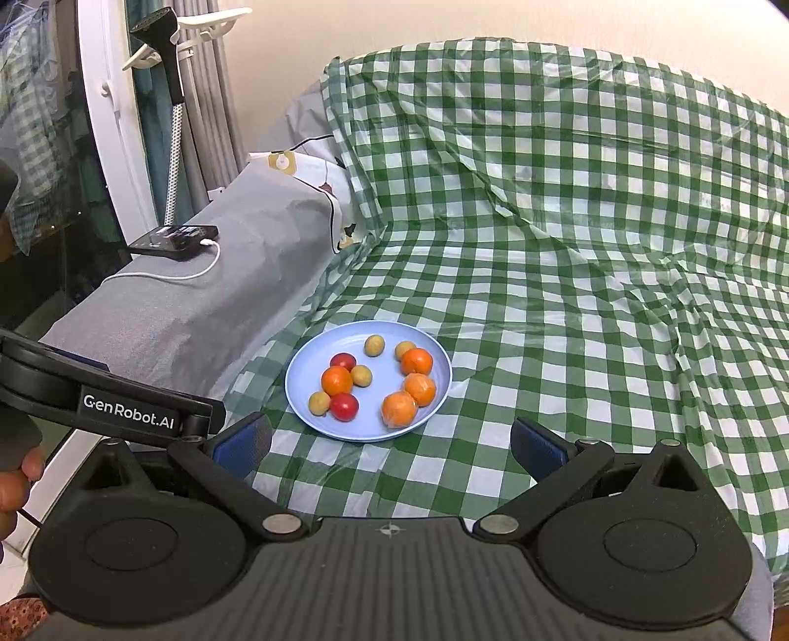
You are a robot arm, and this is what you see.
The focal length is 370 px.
For a 100 millimetres opening, is the plate narrow enough? Return a boolean.
Answer:
false
How far does the red fruit at (343, 406) lie from the point of view of this shot? Don't use digits.
Answer:
three hundred ninety-three millimetres
distance camera the yellow-brown round fruit at (374, 345)
Don't use digits.
Answer:
four hundred seventy-eight millimetres
Depth of the phone from the viewer? Don't use digits.
Answer:
four hundred thirty-eight millimetres
